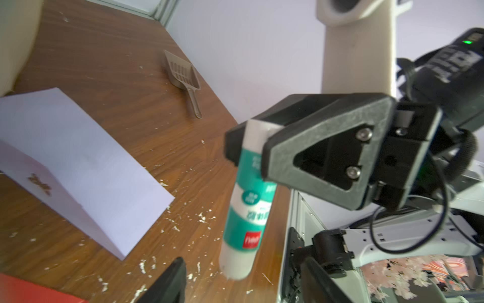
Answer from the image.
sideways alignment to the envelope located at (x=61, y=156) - Left by 22.5 cm.
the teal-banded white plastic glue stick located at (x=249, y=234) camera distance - 9.4 cm.
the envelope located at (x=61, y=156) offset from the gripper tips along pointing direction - 13.1 cm.
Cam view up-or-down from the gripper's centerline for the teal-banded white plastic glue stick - Up.
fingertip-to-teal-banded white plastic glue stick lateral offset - Right by 0.4 cm.
